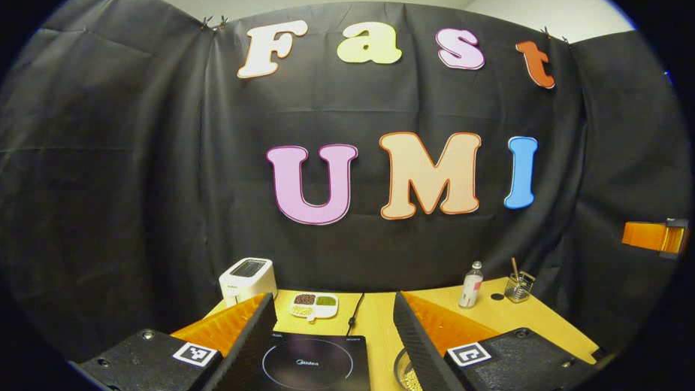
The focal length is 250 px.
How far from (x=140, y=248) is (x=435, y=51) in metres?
1.27

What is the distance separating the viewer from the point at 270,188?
31.26 inches

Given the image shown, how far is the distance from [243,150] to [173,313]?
76.2 centimetres

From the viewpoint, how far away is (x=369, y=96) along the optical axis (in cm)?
73.7

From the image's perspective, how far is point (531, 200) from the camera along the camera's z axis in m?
0.71

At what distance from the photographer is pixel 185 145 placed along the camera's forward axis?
739mm

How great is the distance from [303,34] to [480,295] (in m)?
1.33

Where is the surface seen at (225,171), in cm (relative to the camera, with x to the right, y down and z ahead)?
(-44.7, -9.7, 79.5)

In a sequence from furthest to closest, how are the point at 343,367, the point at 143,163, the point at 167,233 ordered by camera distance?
the point at 167,233
the point at 143,163
the point at 343,367

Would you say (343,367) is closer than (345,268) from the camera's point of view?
Yes

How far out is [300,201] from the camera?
774 millimetres

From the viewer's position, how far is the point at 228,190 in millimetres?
800

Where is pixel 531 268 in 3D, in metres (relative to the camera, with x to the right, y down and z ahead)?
(0.746, 0.338, 0.718)

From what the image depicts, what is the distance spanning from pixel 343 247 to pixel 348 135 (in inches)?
16.45

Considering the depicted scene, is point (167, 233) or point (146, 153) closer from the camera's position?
point (146, 153)

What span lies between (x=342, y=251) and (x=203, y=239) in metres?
0.55

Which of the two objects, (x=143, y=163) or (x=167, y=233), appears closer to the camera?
(x=143, y=163)

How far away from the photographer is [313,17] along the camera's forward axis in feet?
2.43

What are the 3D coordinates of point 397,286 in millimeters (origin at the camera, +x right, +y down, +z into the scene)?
(184, 373, 799)

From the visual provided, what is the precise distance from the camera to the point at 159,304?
55.7 cm

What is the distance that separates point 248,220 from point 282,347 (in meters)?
0.51

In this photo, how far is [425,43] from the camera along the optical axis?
28.04 inches

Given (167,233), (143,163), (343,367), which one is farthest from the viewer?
(167,233)
